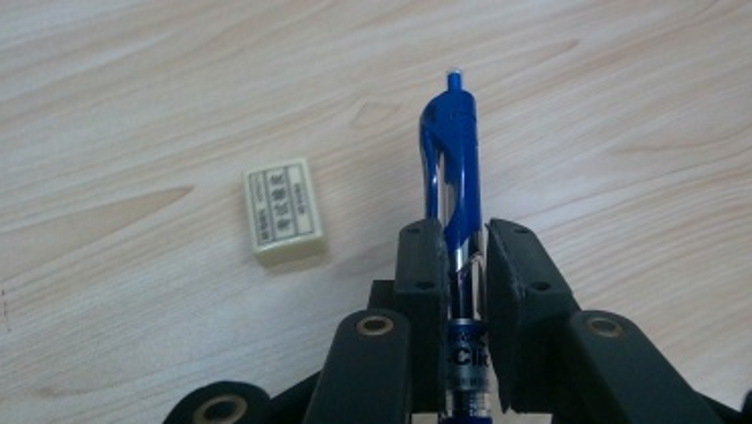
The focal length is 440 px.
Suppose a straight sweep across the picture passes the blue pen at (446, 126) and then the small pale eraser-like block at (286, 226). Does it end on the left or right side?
left
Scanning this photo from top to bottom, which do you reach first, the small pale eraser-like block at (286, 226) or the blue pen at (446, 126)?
the blue pen
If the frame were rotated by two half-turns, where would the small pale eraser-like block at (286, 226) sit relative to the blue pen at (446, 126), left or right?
left
